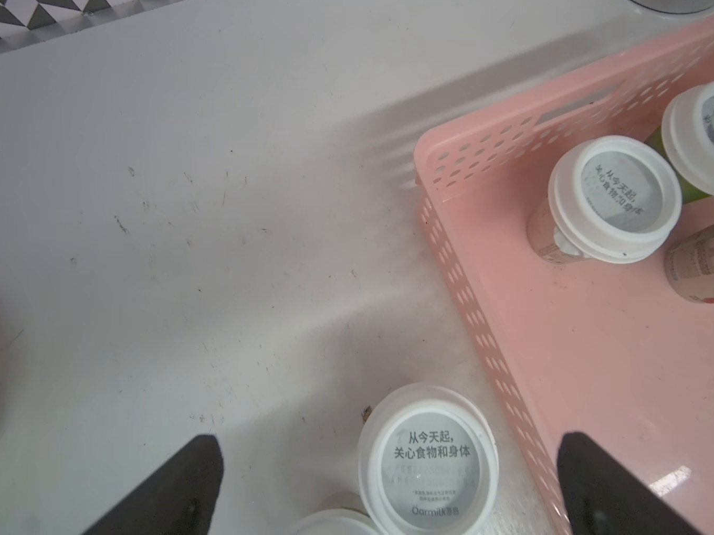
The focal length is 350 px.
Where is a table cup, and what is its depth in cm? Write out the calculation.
Location: (430, 461)
Edge pixels: (358, 458), (497, 458)
Span in pixels = 497 - 358 = 139 px
Physical span: about 6.9 cm
Distance = focal length * physical span / span in pixels = 350 * 6.9 / 139 = 17.4 cm
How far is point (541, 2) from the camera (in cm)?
34.4
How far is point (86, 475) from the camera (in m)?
0.232
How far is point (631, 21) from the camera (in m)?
0.340
